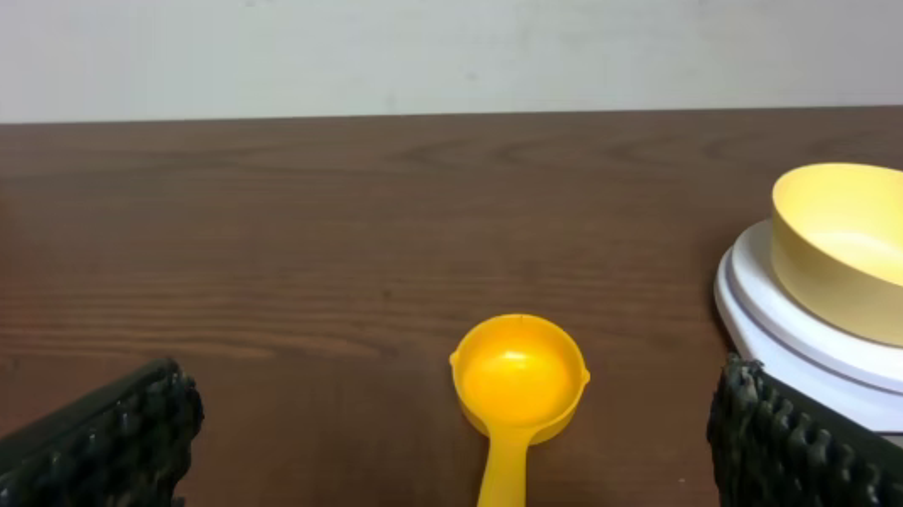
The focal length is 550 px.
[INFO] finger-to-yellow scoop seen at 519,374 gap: 8.1 inches
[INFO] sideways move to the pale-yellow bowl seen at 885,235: right: 10.1 inches
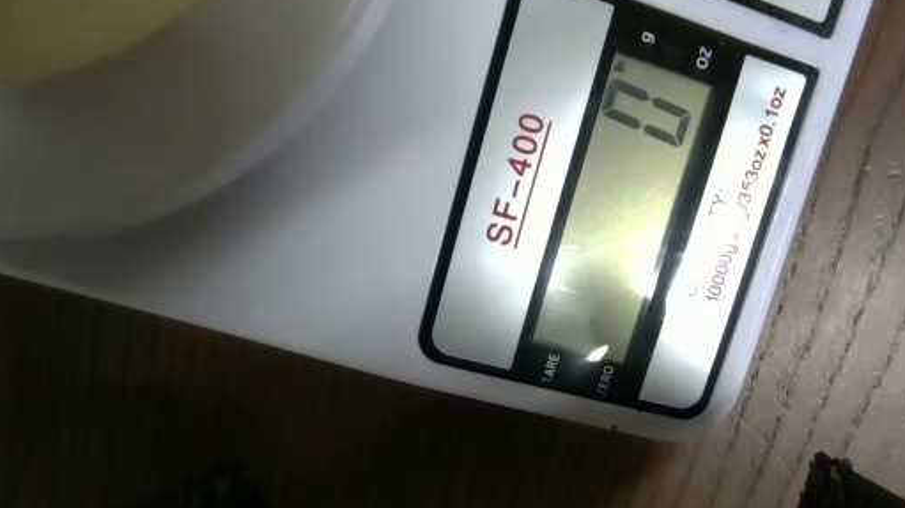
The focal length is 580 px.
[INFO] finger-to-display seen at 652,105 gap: 2.8 inches
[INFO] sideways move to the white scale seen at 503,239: left: 0.2 inches
